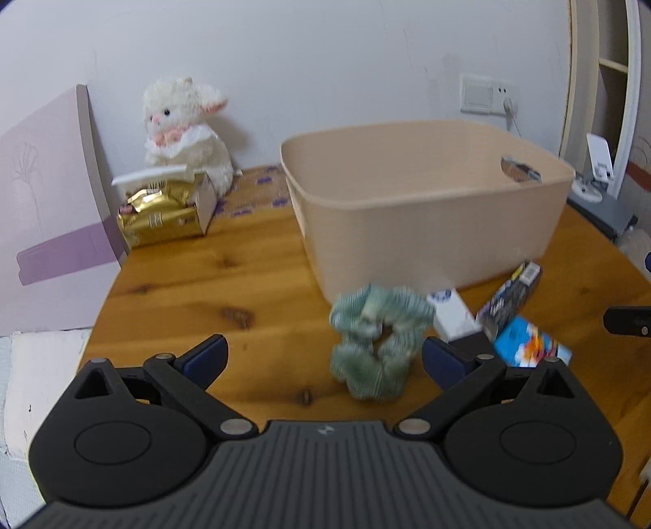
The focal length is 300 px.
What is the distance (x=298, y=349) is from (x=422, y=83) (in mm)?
584

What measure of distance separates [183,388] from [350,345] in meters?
0.161

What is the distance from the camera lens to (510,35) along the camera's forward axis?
46.3 centimetres

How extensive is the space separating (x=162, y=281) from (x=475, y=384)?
360 millimetres

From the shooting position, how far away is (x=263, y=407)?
0.692 ft

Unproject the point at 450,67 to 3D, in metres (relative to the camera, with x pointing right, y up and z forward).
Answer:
(0.265, 0.428, 0.517)

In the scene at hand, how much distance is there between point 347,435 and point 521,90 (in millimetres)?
844

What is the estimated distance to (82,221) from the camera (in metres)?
0.471

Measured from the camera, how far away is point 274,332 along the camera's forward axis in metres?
0.268

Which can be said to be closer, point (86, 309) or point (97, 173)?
point (97, 173)

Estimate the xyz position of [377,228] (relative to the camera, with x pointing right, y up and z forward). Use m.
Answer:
(0.033, 0.024, 0.200)

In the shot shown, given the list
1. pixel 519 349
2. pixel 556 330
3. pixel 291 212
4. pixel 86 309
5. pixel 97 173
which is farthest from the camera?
pixel 86 309

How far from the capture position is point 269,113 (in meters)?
0.536

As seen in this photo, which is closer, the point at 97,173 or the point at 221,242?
the point at 221,242

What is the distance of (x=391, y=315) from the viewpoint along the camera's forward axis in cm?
19.4

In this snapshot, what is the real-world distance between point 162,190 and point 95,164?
0.262 m

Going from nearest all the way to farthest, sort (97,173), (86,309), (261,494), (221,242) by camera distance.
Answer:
(261,494)
(221,242)
(97,173)
(86,309)

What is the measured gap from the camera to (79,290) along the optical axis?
542mm

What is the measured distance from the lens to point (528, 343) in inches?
7.97

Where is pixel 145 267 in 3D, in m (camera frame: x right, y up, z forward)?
(-0.251, -0.004, 0.364)

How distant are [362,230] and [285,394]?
0.446 feet

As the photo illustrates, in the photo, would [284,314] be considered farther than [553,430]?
Yes

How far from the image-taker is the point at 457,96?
1.848 ft
